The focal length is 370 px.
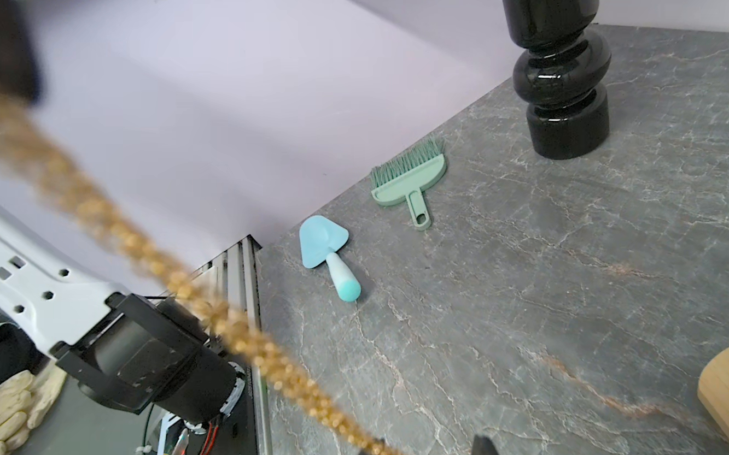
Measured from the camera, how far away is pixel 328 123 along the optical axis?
2.054 feet

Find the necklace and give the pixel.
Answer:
[236, 325]

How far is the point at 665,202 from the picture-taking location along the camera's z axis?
0.996 feet

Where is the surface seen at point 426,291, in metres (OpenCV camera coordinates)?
(0.068, 0.064, 0.379)

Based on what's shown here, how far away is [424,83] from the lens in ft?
2.096

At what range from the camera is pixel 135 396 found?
1.076 ft

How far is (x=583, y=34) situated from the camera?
0.353 metres

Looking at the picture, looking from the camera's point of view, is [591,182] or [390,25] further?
[390,25]

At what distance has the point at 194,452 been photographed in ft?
1.230

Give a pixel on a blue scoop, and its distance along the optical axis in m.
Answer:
(328,252), 0.508 m

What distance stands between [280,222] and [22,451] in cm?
43.9

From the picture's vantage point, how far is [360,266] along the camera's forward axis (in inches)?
18.35

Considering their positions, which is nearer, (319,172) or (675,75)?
(675,75)

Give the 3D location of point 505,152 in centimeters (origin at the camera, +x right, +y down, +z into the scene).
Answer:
(19.3, -9.6, 48.4)

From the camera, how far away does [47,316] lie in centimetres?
31.6

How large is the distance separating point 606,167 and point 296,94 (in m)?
0.446

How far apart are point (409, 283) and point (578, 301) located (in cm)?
17.6

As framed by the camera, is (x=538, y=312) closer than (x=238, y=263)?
Yes

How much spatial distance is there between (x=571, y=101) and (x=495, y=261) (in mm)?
183
